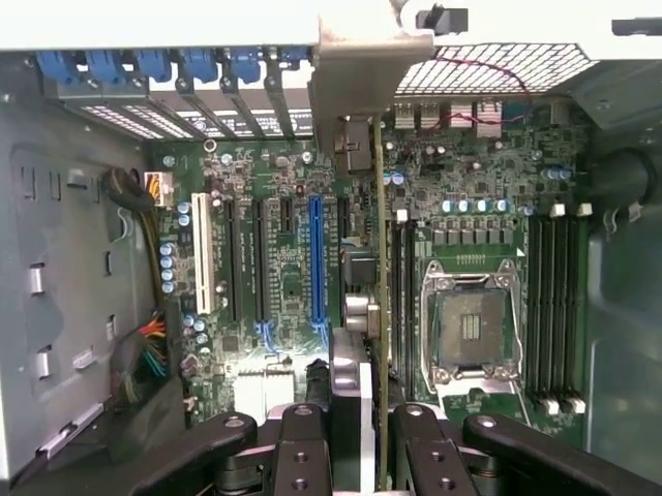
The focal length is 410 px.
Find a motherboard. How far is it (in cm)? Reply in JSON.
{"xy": [488, 212], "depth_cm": 30.3}
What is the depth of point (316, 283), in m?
0.296
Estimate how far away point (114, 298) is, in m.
0.247
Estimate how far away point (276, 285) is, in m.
0.302
